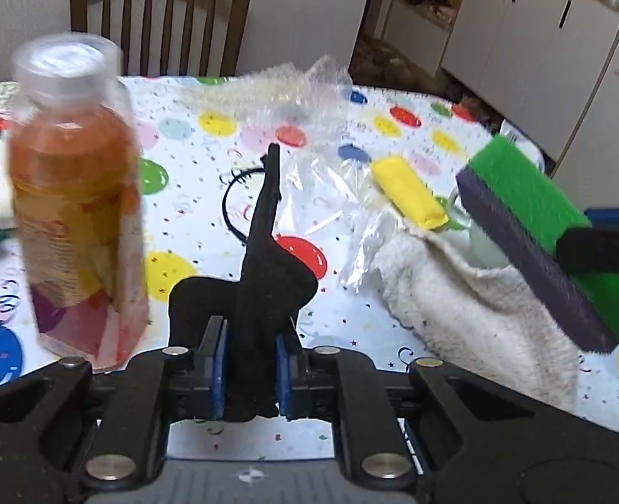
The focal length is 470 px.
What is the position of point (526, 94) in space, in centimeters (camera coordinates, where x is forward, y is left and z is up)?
(203.7, -108.3, 73.8)

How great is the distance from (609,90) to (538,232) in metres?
1.991

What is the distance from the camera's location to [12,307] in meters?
0.260

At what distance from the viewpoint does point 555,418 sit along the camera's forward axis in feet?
0.225

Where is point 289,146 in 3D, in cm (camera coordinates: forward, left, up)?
(46.6, 1.9, 10.5)

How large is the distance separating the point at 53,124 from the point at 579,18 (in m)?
2.218

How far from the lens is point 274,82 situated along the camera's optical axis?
52.6 centimetres

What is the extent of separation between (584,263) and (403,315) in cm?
18.7

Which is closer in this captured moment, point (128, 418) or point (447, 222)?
point (128, 418)

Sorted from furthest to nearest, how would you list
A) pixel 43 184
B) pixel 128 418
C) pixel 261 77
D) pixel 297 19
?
1. pixel 297 19
2. pixel 261 77
3. pixel 43 184
4. pixel 128 418

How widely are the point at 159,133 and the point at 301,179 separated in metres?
0.146

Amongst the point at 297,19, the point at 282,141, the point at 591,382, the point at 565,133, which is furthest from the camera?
the point at 565,133

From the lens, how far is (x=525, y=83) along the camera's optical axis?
202.7cm

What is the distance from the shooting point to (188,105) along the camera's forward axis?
481 millimetres

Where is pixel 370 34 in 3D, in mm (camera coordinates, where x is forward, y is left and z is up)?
(2924, -444, 1447)

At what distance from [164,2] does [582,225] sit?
44.03 inches

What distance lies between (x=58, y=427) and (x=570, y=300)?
18.4 centimetres

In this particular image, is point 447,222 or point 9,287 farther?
point 447,222

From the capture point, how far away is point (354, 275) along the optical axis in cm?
35.9

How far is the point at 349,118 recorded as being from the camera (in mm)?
546

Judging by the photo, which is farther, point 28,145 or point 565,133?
point 565,133

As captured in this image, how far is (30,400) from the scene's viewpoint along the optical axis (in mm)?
75

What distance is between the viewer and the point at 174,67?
3.671ft
